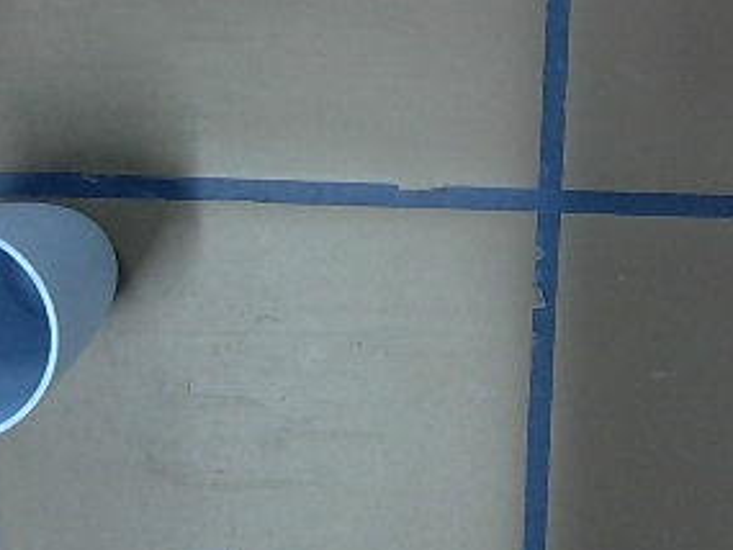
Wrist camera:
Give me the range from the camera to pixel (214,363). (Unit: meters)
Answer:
~0.529 m
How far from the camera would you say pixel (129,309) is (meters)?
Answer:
~0.528 m
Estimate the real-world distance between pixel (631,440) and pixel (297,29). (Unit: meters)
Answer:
~0.227 m
